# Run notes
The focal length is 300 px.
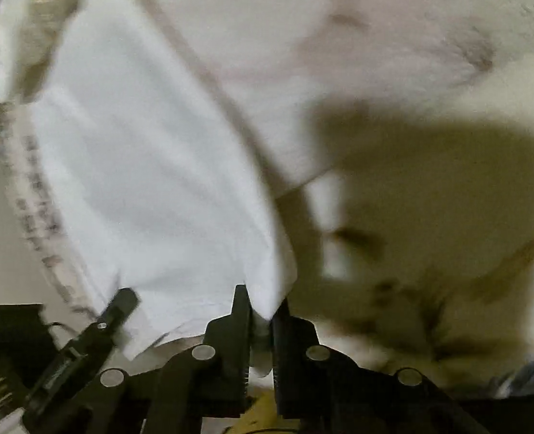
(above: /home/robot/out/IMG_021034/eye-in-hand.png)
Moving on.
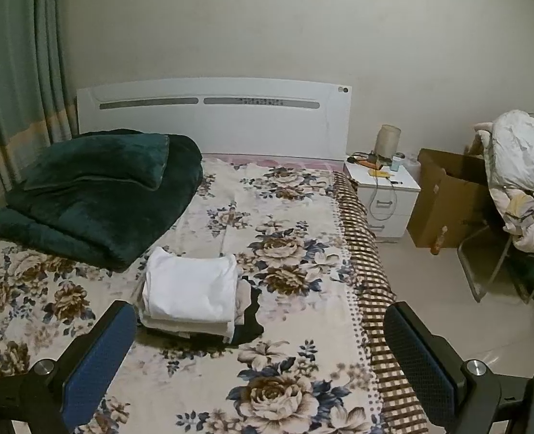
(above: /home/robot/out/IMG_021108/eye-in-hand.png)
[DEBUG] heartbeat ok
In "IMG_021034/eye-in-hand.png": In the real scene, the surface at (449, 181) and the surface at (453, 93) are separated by 4.0 cm, point to point.
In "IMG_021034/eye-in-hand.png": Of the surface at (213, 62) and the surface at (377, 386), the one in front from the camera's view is the surface at (377, 386).
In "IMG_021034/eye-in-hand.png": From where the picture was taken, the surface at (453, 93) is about 10.2 cm away.
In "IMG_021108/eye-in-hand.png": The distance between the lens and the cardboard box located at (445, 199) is 178.5 cm.
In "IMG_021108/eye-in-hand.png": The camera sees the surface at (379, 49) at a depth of 161.5 cm.
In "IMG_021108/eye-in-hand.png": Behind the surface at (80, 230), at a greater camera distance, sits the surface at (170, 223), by 25.6 cm.
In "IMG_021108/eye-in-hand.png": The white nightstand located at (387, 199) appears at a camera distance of 184.2 cm.
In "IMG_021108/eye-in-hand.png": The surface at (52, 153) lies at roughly 126.1 cm from the camera.
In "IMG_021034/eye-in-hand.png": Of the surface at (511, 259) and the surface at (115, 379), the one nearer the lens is the surface at (115, 379).
